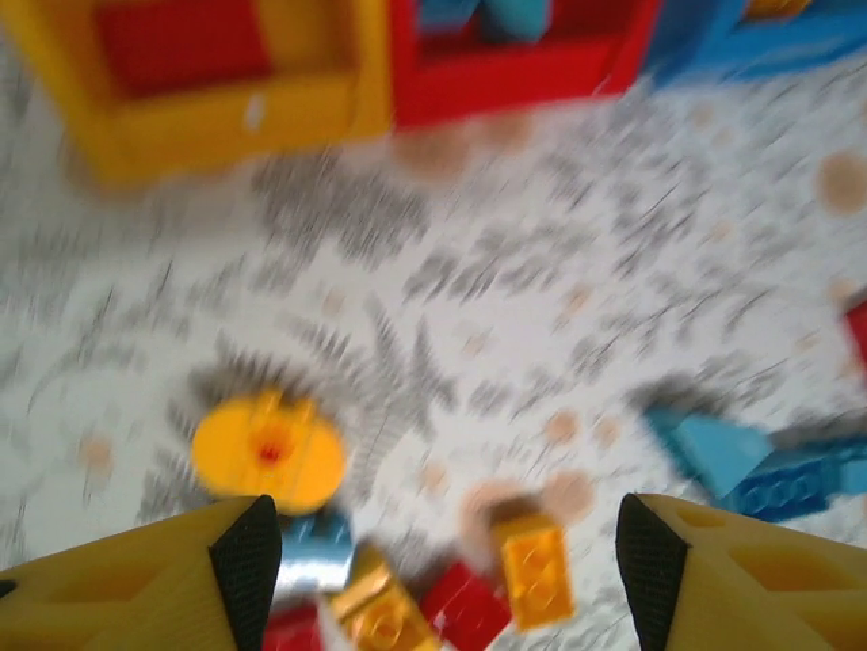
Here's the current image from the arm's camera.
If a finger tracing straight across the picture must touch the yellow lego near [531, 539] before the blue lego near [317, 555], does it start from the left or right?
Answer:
right
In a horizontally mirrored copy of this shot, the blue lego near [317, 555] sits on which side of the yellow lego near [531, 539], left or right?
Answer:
right
